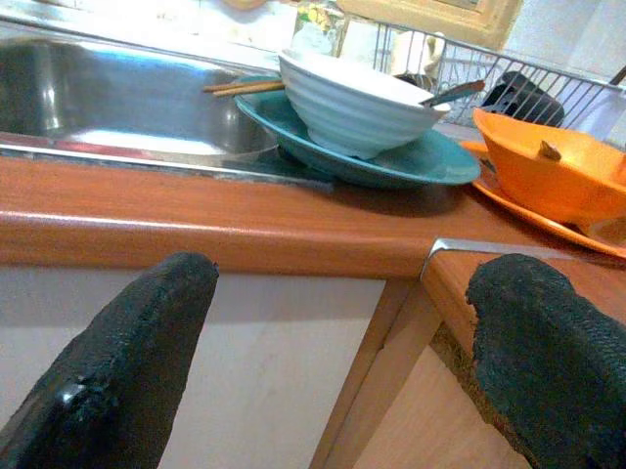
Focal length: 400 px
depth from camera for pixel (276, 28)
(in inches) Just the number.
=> 27.3
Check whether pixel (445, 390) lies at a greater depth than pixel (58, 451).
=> yes
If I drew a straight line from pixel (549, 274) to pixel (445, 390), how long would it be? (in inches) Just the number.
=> 9.4
